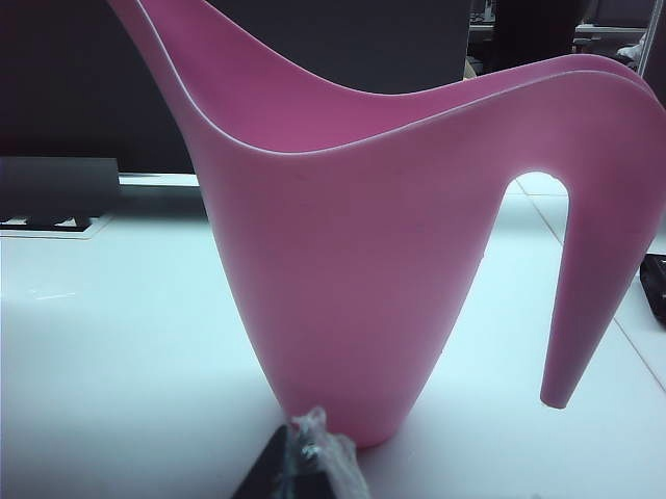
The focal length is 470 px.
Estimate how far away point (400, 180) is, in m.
0.159
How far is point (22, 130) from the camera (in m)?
0.604
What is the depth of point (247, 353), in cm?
35.1
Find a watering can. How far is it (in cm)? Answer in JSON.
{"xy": [385, 261], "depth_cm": 18.0}
